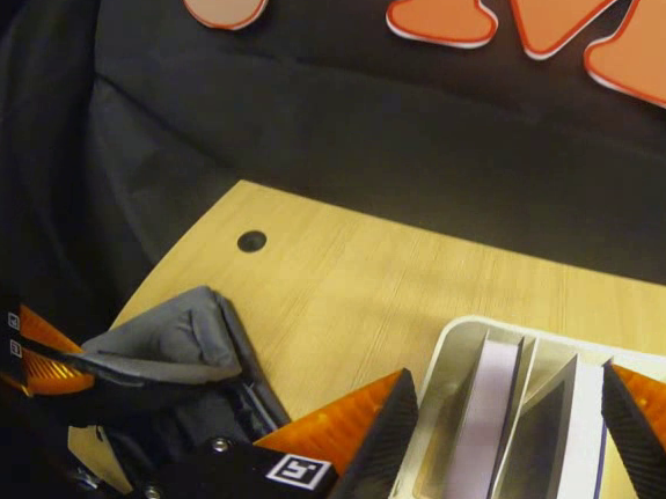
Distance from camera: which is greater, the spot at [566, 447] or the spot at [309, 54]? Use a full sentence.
Of the pair the spot at [566, 447] and the spot at [309, 54], the one farther out is the spot at [309, 54].
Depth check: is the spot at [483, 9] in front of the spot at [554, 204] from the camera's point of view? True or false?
True.
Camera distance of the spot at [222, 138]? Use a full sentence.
The depth of the spot at [222, 138] is 0.721 m.
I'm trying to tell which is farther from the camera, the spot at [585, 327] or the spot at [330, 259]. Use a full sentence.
Comparing the spot at [585, 327] with the spot at [330, 259], the object at greater depth is the spot at [330, 259].
